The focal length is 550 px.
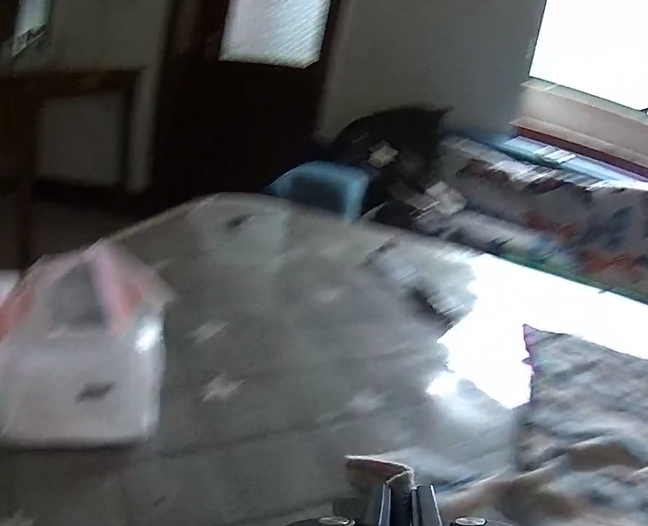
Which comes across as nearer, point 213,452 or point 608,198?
point 213,452

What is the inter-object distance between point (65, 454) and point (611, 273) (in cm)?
184.6

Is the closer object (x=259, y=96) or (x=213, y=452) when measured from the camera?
(x=213, y=452)

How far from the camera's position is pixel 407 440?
0.288 metres

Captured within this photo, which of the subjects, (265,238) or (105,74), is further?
(105,74)

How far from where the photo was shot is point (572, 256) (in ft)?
5.736

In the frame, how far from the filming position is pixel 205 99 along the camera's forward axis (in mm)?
2622

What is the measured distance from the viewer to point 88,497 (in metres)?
0.215

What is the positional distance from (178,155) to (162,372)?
258.0cm

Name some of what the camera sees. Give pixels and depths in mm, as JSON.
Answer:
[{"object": "boxes", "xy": [2, 364], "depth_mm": 222}]

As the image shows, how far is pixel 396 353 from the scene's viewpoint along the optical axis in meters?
0.383

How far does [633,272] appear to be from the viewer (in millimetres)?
1696

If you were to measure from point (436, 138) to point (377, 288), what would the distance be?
159.5 cm

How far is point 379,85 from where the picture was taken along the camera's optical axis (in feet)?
7.107

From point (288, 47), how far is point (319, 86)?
49.1 cm

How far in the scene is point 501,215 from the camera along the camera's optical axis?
6.123ft

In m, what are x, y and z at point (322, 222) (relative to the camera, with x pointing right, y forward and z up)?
(-0.003, 0.659, 0.049)

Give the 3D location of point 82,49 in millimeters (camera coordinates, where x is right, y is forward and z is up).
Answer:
(-1305, 2538, 1184)
